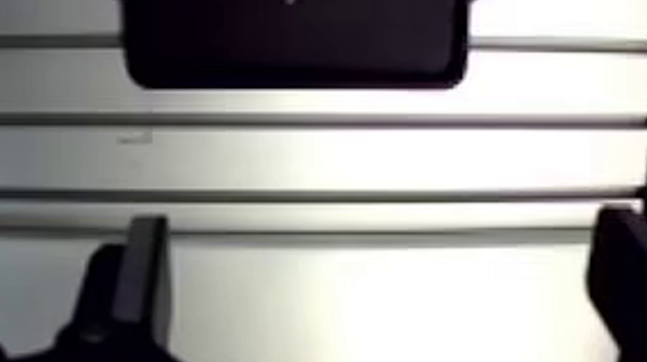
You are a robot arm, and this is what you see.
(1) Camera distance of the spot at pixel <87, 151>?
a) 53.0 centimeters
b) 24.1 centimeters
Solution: a) 53.0 centimeters
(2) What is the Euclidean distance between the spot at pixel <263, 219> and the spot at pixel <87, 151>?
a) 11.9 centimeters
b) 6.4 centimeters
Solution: a) 11.9 centimeters
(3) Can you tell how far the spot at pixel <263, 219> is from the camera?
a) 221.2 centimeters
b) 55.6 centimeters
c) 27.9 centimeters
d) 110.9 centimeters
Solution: b) 55.6 centimeters
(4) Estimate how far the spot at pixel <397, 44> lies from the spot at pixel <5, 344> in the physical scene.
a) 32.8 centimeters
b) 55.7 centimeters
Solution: a) 32.8 centimeters
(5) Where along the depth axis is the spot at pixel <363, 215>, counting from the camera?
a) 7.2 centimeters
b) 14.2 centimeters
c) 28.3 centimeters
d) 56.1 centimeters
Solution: d) 56.1 centimeters
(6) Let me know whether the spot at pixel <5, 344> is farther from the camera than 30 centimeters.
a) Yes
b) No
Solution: a) Yes
